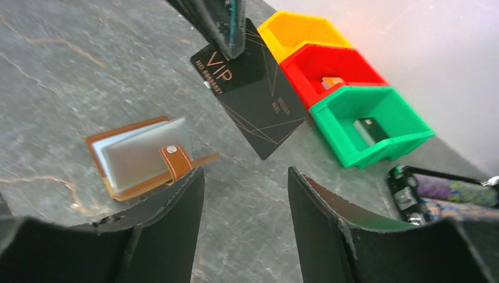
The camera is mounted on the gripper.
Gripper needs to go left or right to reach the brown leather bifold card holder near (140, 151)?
I'd say left.
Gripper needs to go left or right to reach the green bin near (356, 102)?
I'd say right.
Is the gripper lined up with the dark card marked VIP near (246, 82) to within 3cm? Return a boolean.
True
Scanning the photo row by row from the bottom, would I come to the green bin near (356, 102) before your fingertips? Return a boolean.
False.
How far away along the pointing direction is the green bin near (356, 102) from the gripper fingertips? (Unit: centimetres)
Estimated 26.7cm.
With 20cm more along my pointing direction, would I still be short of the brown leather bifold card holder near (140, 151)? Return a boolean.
False
